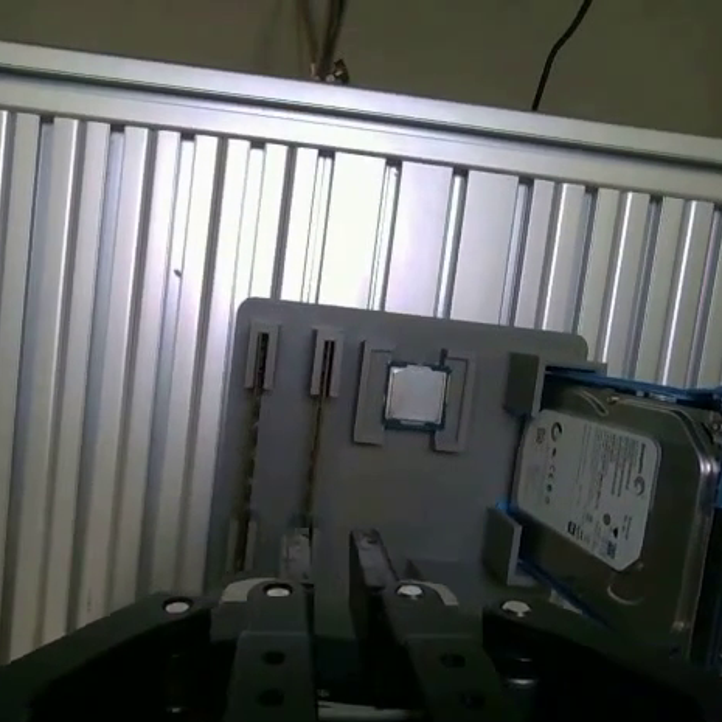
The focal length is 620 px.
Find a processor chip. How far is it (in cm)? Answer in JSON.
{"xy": [416, 398], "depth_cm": 34.6}
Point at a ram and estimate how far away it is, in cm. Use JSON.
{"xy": [315, 452], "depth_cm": 35.4}
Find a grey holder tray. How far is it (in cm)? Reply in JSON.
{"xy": [284, 334], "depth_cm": 35.0}
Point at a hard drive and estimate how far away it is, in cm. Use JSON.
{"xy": [604, 489], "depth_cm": 27.1}
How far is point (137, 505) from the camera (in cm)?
36.7
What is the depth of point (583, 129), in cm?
35.3
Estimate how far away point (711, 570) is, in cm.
21.9
